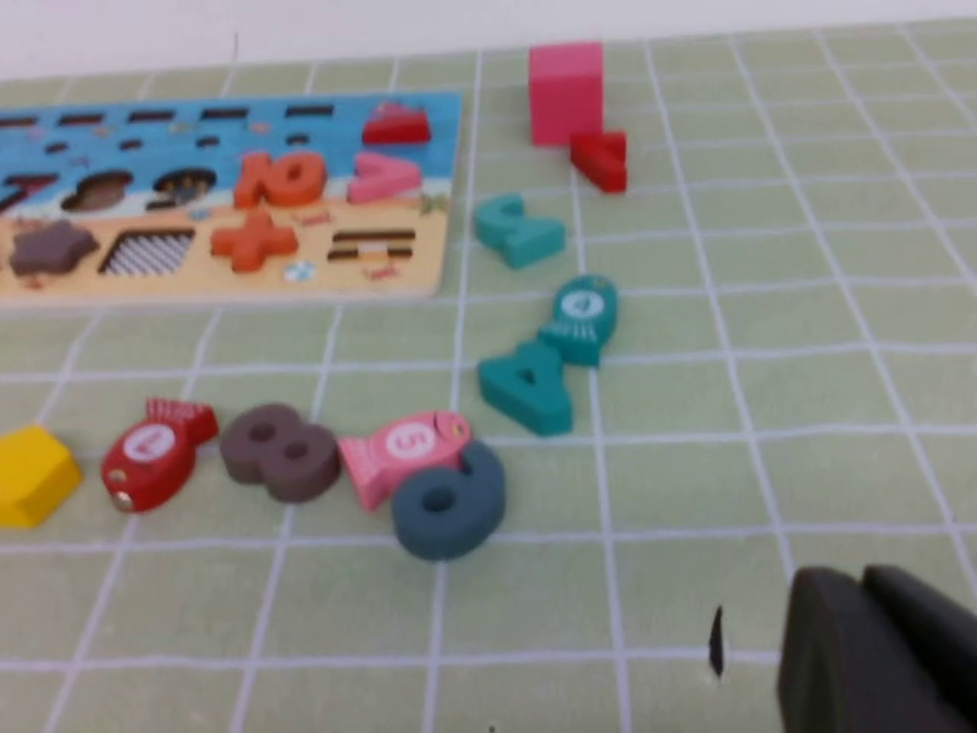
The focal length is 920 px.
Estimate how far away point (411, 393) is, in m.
0.327
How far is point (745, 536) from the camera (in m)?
0.269
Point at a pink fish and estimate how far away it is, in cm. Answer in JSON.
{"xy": [419, 442], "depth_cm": 29.0}
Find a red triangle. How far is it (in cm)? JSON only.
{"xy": [599, 153], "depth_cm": 42.4}
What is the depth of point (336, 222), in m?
0.406
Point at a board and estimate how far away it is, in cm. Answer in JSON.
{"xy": [141, 176], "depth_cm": 43.9}
